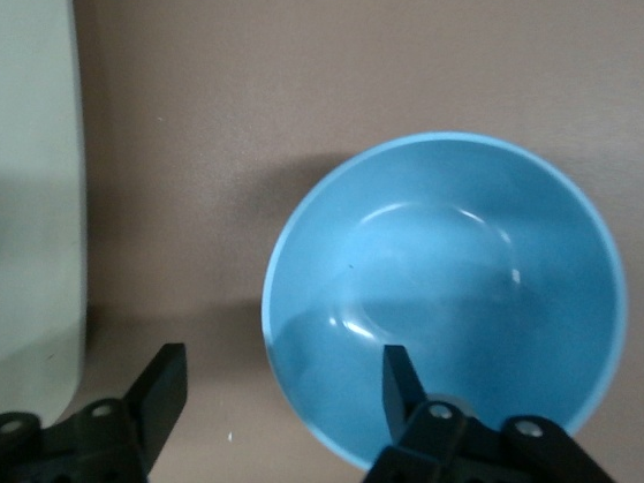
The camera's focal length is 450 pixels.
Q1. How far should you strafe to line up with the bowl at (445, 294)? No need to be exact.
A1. Maybe 0.07 meters right.

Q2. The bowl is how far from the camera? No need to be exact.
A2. 0.21 meters.

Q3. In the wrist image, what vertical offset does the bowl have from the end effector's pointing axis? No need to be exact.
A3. Nudge it 0.02 meters up.

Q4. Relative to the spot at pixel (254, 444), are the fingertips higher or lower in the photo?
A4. In the photo, the fingertips appear higher than the spot at pixel (254, 444).

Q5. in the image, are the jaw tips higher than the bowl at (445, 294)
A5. No.

